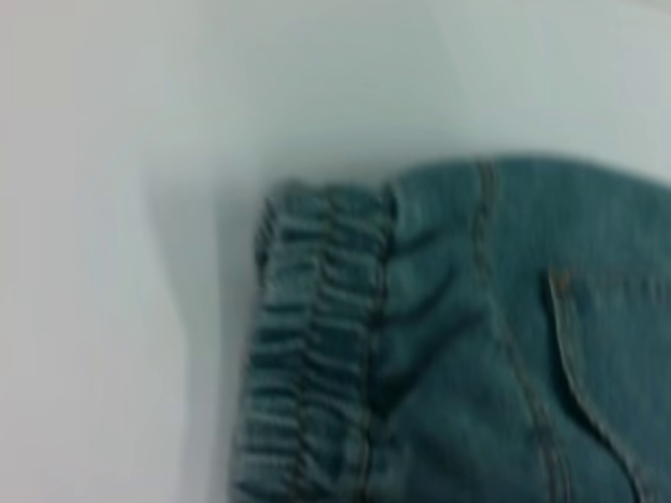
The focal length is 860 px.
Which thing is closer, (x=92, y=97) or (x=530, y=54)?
(x=92, y=97)

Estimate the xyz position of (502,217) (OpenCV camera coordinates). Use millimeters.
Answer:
(62, -13, 321)

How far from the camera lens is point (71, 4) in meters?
0.281

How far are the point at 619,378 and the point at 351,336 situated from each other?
0.121 m

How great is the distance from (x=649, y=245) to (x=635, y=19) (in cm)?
13.5

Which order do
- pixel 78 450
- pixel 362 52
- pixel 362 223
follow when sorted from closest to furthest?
pixel 78 450, pixel 362 223, pixel 362 52

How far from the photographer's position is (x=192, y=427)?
251 millimetres

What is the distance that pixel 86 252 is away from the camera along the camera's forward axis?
0.834ft

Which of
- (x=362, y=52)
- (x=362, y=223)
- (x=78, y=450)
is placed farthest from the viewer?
(x=362, y=52)

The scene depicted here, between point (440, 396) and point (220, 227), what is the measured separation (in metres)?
0.090

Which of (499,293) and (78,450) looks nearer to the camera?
(78,450)

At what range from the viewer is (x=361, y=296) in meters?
0.277

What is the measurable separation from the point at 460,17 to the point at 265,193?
137 mm

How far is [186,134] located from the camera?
0.285 meters

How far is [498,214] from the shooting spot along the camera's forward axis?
0.320 metres

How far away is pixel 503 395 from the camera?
0.291 meters

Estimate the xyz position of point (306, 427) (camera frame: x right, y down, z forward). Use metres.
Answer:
(-0.009, 0.053, 0.257)

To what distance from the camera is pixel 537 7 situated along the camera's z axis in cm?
40.1

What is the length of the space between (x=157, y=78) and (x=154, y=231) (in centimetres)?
5.5

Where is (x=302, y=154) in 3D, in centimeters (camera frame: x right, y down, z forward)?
(-1.2, -3.5, 30.6)

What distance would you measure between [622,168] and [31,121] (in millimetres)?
255

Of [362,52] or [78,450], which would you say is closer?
[78,450]

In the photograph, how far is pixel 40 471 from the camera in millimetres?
227
